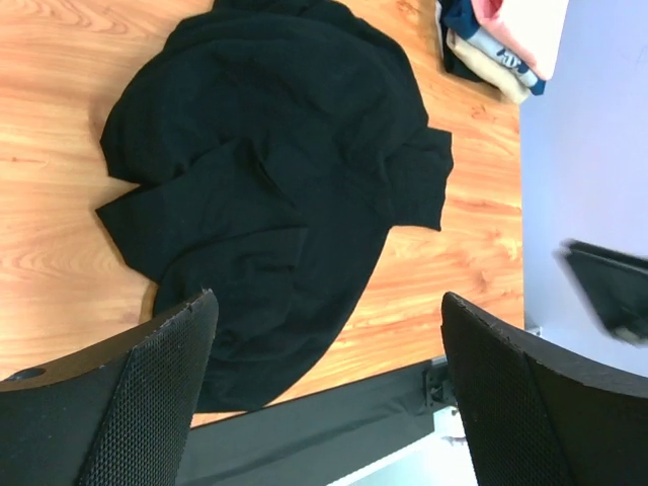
[request] what depth is the surface at column 189, row 19 at
[reply] Somewhere near 39.2 centimetres.
[request] Identify the one closer to the camera: the surface at column 546, row 332 or the surface at column 69, row 434.
[reply] The surface at column 69, row 434, it seems.
[request] So how far away from us is the surface at column 203, row 151 in this picture?
[reply] The depth is 40.1 centimetres.
